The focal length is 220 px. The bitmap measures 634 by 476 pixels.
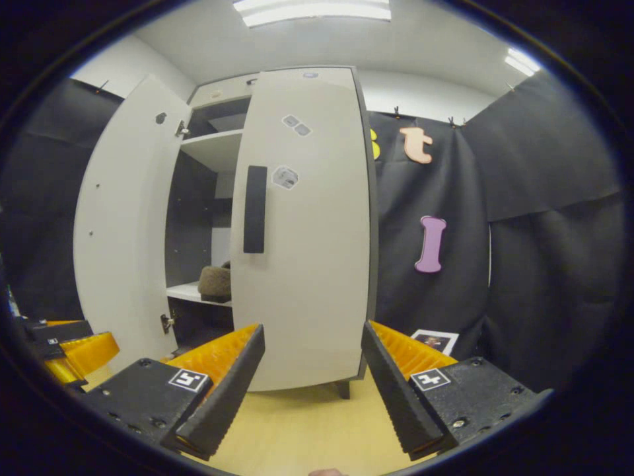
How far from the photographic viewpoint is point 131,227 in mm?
314

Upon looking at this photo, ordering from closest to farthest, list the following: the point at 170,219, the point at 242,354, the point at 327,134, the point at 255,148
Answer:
the point at 242,354 < the point at 255,148 < the point at 327,134 < the point at 170,219

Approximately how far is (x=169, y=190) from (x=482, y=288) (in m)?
1.357

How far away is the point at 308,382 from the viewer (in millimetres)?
332

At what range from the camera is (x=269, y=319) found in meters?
0.325

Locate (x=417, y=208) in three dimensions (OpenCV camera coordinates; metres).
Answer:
(0.459, -0.154, 0.885)

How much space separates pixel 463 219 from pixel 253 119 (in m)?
1.000

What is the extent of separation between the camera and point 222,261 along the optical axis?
68.9 cm

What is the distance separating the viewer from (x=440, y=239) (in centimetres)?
86.3

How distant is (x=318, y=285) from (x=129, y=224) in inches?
16.25

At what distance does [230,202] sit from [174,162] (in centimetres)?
28.0

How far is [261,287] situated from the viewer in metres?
0.326

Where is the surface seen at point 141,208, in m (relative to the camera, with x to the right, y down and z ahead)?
(-0.386, -0.078, 0.343)

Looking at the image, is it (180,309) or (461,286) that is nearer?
(180,309)

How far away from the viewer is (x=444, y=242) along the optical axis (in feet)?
2.827

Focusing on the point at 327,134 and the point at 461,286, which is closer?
the point at 327,134

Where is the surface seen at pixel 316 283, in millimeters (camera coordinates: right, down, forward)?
(0, 89, 355)

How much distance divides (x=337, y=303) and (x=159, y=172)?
1.735ft

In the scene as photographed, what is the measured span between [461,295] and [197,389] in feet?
3.696

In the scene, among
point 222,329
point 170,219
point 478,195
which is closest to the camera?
point 170,219

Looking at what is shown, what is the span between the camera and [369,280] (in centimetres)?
38.7

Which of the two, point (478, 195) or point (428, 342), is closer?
point (428, 342)

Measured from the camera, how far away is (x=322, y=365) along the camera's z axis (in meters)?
0.344
